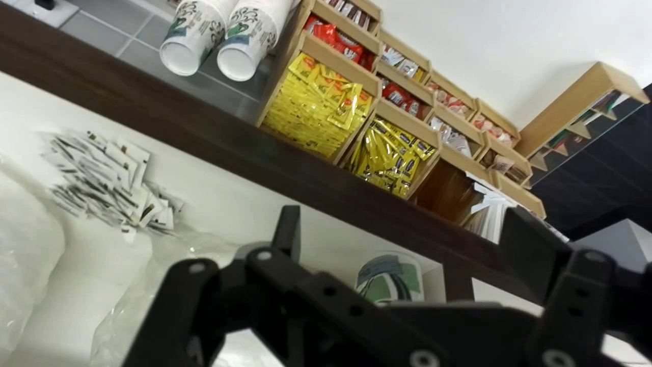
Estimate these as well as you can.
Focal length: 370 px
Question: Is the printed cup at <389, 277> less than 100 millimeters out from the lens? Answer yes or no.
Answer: No.

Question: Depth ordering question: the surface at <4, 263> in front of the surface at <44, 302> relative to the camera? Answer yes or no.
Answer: Yes.

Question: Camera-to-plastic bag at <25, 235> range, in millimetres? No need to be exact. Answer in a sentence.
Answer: In camera coordinates, the plastic bag at <25, 235> has a depth of 327 millimeters.

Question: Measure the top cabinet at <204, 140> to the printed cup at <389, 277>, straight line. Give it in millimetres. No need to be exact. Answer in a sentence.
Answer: From the top cabinet at <204, 140> to the printed cup at <389, 277> it is 195 millimeters.

